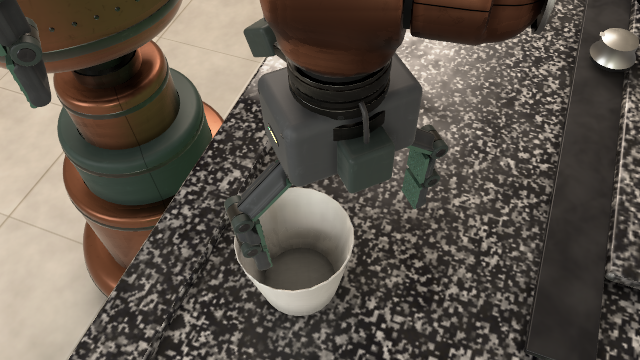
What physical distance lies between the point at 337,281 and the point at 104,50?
530 mm

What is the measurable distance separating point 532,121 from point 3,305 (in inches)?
58.52

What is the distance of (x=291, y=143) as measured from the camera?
1.067ft

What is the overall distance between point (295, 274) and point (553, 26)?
1.709ft

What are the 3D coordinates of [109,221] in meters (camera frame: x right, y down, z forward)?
(-0.435, 0.086, 1.120)

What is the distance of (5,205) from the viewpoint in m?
1.713

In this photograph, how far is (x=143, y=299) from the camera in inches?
20.92

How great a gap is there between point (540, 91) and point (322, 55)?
0.494 m

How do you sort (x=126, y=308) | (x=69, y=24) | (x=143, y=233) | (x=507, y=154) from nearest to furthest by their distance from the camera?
(x=126, y=308), (x=507, y=154), (x=69, y=24), (x=143, y=233)

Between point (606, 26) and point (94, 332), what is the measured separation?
2.422ft

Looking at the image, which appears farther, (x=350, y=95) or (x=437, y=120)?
(x=437, y=120)

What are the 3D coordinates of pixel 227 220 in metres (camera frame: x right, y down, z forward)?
(-0.101, 0.044, 0.589)

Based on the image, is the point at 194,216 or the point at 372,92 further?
the point at 194,216

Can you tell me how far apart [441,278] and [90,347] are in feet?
1.127

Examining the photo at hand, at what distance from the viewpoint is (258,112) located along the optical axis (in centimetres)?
67.3

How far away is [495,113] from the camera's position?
0.673 metres

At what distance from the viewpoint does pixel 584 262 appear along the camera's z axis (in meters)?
0.536

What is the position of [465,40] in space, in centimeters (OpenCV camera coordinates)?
(7.0, -6.7, 26.2)

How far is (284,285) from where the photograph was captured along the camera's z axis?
54.2 centimetres

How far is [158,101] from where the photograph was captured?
1.022m

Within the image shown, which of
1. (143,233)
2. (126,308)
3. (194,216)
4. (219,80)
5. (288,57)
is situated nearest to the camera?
(288,57)

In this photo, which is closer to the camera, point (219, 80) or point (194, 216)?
point (194, 216)

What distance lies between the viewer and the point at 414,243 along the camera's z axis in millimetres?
570
